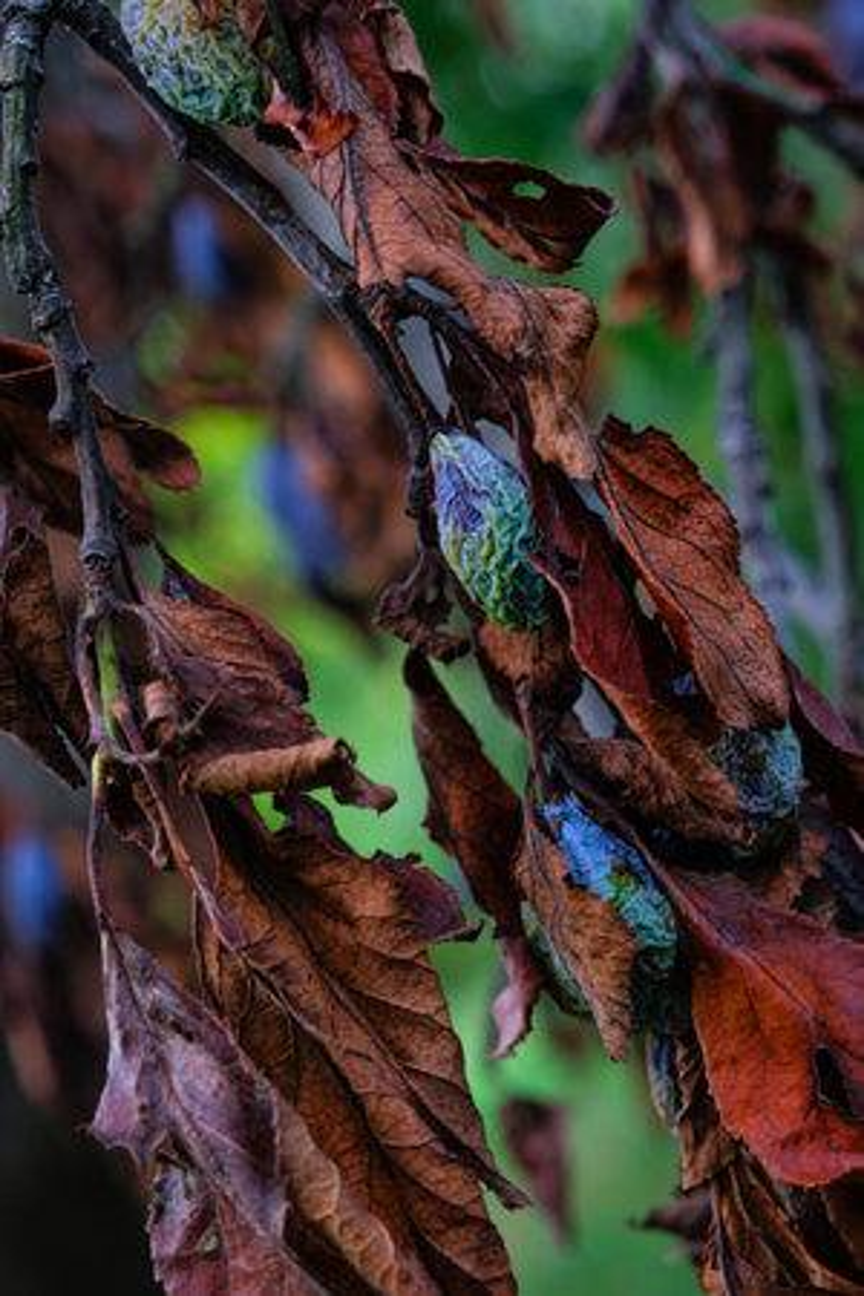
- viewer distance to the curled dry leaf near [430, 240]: 31.3 cm
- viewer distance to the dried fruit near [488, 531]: 31.3 cm
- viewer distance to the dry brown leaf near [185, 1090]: 29.4 cm
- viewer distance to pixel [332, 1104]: 30.3 cm
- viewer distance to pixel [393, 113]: 32.3 cm
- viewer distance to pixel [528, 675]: 32.6 cm
